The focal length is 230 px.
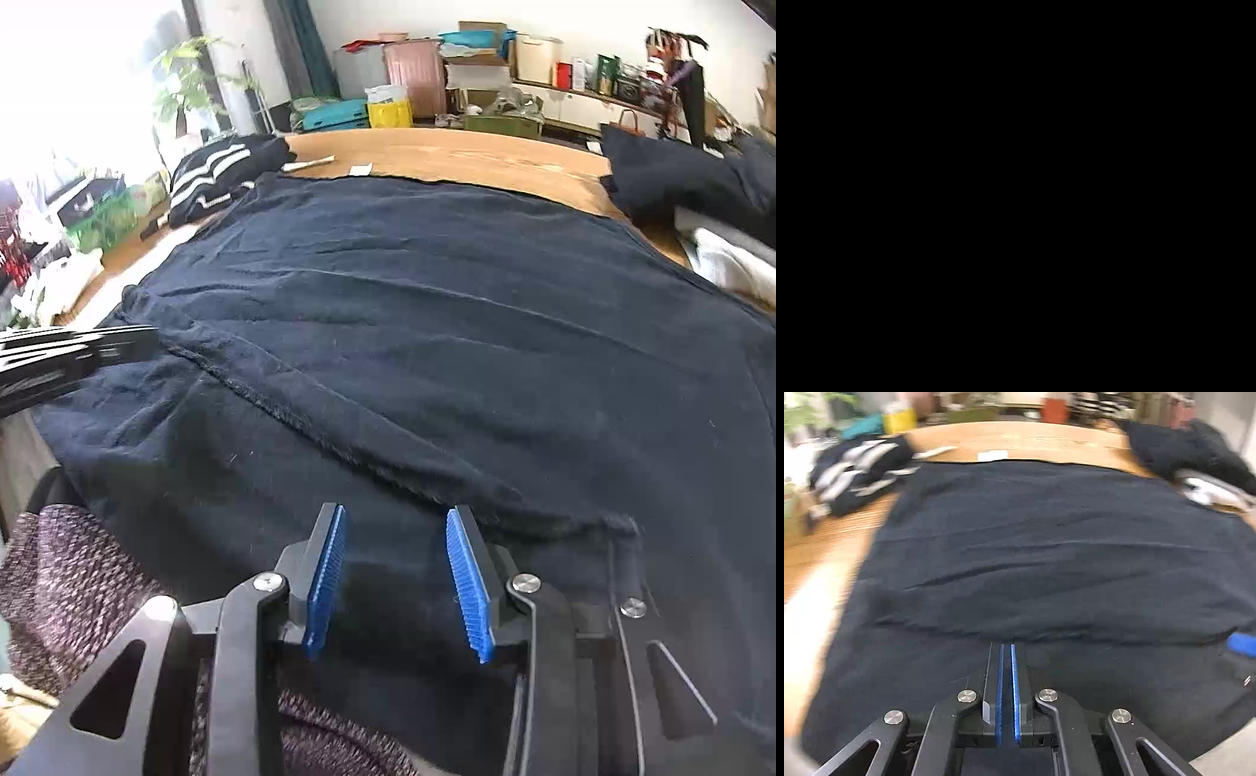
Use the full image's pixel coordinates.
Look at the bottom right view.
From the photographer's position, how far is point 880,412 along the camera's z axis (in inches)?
62.68

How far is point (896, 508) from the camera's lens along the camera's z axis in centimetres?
24.5

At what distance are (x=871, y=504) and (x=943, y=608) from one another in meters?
0.214

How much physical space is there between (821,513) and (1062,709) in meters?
0.384

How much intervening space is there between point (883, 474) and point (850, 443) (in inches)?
4.58

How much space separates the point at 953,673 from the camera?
141 millimetres

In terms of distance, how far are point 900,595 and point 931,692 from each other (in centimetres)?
8.4

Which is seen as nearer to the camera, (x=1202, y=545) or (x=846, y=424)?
(x=1202, y=545)

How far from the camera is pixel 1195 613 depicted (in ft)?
0.543

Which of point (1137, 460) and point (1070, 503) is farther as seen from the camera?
point (1137, 460)

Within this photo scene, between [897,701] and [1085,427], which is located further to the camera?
[1085,427]

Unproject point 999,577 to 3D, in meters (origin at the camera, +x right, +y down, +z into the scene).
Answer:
(-0.017, -0.005, 0.188)

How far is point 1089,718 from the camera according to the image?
2.81 inches

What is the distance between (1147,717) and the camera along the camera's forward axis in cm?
12.4

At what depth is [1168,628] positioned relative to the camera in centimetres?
15.9

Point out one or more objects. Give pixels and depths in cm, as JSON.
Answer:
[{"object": "large black T-shirt", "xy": [1065, 556], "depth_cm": 19.8}, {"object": "wooden table", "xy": [1027, 439], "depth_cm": 41.9}, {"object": "dark striped garment", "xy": [857, 477], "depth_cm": 25.8}]

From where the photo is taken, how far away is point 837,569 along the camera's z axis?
192 mm

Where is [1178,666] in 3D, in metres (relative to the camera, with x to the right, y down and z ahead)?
(0.124, 0.062, 0.142)
